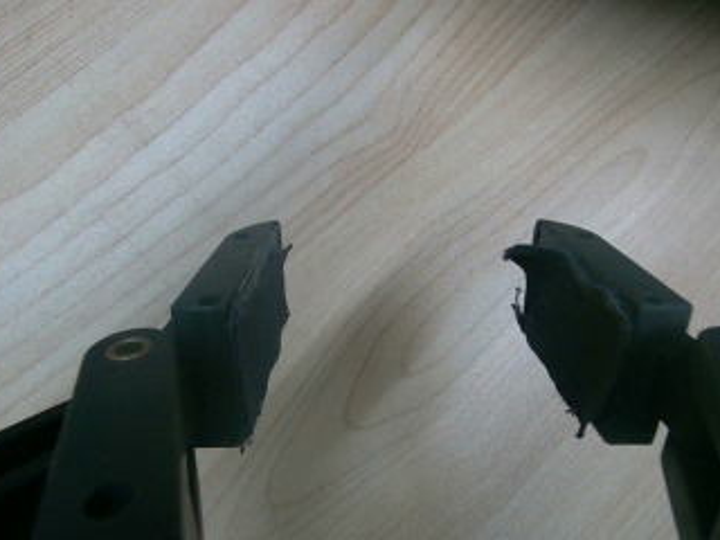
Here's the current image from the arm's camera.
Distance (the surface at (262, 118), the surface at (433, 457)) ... 11.2 cm
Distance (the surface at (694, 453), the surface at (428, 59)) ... 12.9 cm
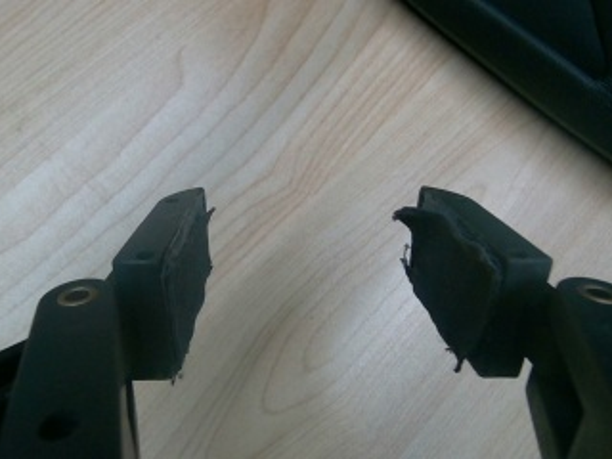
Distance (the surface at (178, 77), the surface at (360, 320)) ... 12.5 cm
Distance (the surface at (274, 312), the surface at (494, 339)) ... 9.2 cm
